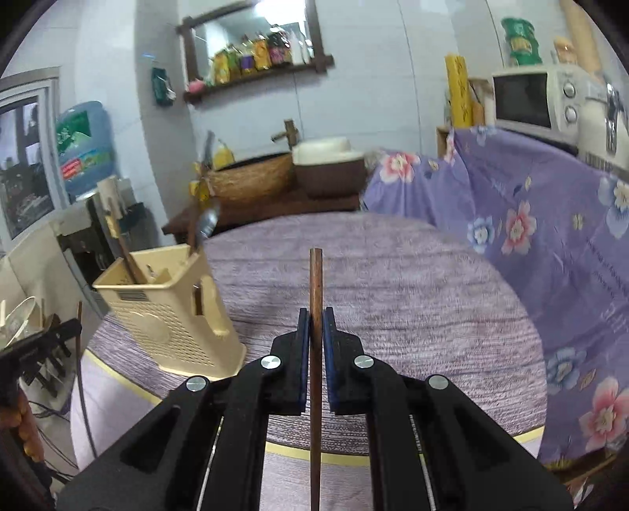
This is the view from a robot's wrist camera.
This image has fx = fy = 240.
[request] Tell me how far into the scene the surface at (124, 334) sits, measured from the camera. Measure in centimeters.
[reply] Depth: 32.4cm.
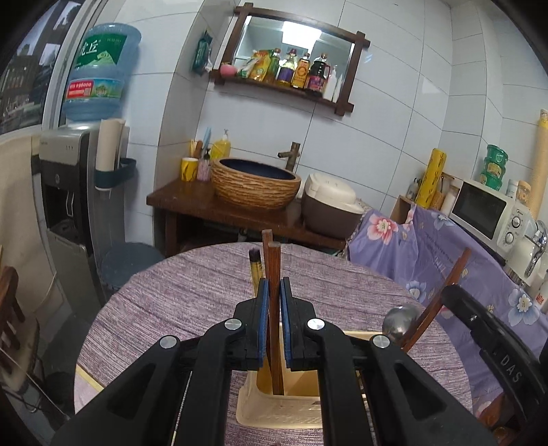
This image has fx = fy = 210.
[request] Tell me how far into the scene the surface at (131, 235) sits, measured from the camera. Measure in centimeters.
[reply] Depth: 82.4cm.
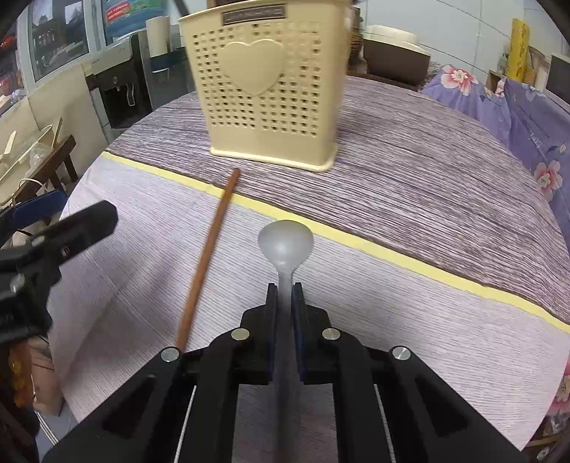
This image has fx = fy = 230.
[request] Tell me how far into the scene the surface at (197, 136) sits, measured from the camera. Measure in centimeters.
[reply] Depth: 26.4cm.
